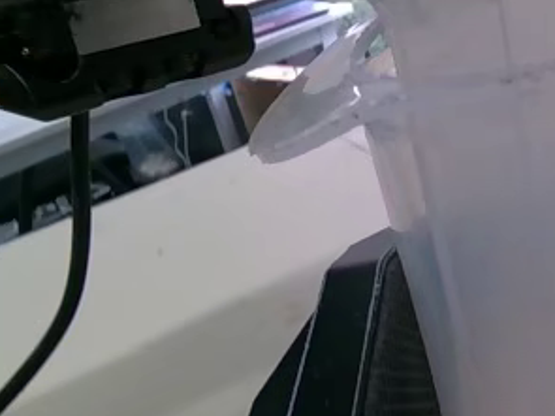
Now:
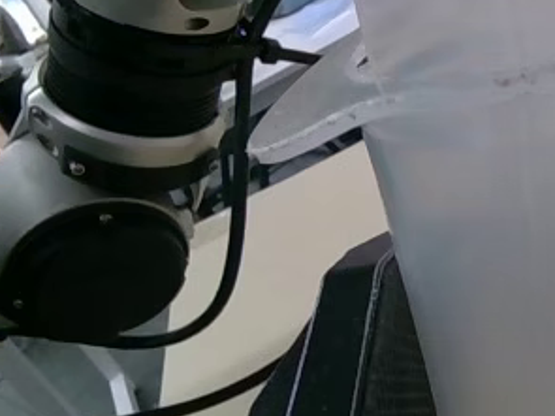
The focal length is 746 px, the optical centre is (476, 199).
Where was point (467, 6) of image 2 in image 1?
moved
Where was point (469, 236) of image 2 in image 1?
moved
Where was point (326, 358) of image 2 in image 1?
on the gripper
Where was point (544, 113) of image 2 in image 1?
moved
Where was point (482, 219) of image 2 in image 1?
moved
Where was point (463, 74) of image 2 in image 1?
moved
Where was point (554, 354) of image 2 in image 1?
moved
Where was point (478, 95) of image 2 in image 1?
moved
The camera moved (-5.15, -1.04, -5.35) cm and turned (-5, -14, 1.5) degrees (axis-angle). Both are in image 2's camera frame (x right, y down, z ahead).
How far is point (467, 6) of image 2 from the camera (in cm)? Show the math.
In image 1: it moved, so can't triangulate
Estimated depth ≈ 7.0 cm
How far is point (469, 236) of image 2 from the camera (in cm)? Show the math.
In image 1: it moved, so can't triangulate
Estimated depth ≈ 7.4 cm
